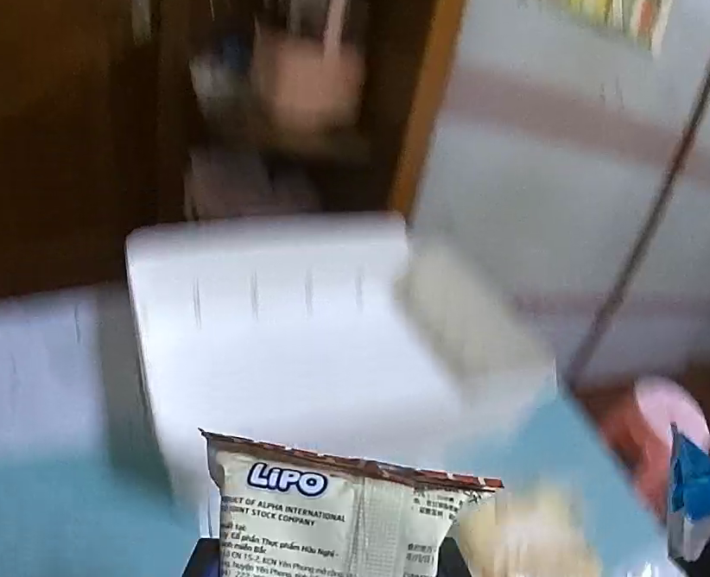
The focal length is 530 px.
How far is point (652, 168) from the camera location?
118.4 cm

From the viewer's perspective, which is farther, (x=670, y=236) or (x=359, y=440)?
(x=670, y=236)

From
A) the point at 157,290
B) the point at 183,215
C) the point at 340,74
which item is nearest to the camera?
the point at 157,290

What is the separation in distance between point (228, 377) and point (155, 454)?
0.351 feet

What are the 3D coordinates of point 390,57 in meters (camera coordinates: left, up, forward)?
(-0.069, 0.427, 0.908)

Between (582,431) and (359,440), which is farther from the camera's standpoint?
(582,431)

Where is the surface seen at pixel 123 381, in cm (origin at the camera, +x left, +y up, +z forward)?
(20.8, -7.7, 44.2)

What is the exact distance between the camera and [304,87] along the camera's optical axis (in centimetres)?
96.2

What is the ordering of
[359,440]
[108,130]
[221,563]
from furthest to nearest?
[108,130], [359,440], [221,563]

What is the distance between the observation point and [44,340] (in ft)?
1.539

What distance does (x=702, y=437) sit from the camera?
1.100 m

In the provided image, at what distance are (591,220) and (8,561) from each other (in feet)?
4.273

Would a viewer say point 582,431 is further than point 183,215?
No

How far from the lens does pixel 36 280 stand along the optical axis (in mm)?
1430

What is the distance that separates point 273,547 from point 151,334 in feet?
1.440

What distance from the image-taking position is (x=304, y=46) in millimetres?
984

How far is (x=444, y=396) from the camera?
0.500 metres

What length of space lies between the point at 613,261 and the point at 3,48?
1677 millimetres

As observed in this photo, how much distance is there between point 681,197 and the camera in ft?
4.227

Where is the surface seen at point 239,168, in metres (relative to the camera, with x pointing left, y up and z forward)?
(0.287, 0.316, 1.328)

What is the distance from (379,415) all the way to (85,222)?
135.3cm

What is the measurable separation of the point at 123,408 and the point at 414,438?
24.7 centimetres

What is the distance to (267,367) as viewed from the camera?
488mm
